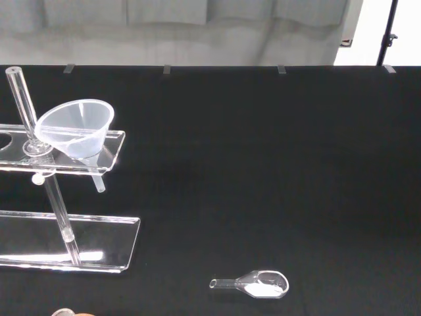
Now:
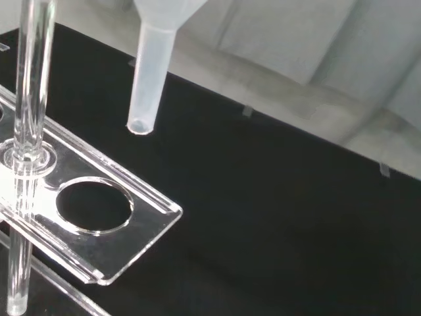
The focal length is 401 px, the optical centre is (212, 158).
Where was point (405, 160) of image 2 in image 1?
[308, 52]
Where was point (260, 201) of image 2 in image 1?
[192, 127]
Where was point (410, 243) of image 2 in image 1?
[303, 111]
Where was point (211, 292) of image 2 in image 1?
[175, 189]
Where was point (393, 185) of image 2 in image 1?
[287, 77]
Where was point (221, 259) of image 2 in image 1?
[176, 170]
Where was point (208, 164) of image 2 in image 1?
[149, 118]
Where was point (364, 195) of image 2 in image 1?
[266, 93]
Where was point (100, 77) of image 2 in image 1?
[49, 91]
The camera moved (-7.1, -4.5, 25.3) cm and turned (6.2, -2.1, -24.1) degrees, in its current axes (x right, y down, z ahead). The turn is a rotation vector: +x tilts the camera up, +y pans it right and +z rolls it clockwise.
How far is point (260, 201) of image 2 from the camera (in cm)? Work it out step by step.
In image 1: (192, 127)
Lens distortion: small
Without the rotation = (192, 127) rotated by (-6.2, 2.1, 24.1) degrees = (212, 167)
Parallax in x = 212 - 260 = -48 px
Pixels from centre = 212 - 212 = 0 px
Depth = (focal length · move right - pixels from centre · move ahead) / parallax = (401 · (-7.1) - 0 · 25.3) / (-48) = (-2847.1 - 0) / (-48) = -2847.1 / (-48) = 59.3 cm
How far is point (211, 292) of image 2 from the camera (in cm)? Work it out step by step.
In image 1: (175, 189)
Lens distortion: small
Without the rotation = (175, 189) rotated by (-6.2, 2.1, 24.1) degrees = (170, 217)
Parallax in y = 217 - 292 = -75 px
Pixels from centre = 217 - 158 = 59 px
Depth = (focal length · move down - pixels from centre · move ahead) / parallax = (401 · (-4.5) - 59 · 25.3) / (-75) = (-1804.5 - 1492.7) / (-75) = -3297.2 / (-75) = 44.0 cm
